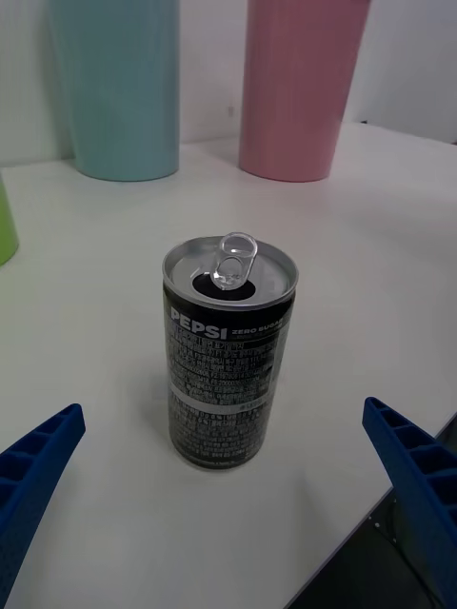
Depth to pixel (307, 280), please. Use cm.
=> approximately 33.3 cm
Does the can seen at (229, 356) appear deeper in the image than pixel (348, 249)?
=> nope
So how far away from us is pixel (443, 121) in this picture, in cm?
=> approximately 127.3 cm
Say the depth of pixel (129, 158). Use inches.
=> approximately 19.7 in
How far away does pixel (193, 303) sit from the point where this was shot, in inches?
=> approximately 5.0 in
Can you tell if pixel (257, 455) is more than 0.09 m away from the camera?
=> yep
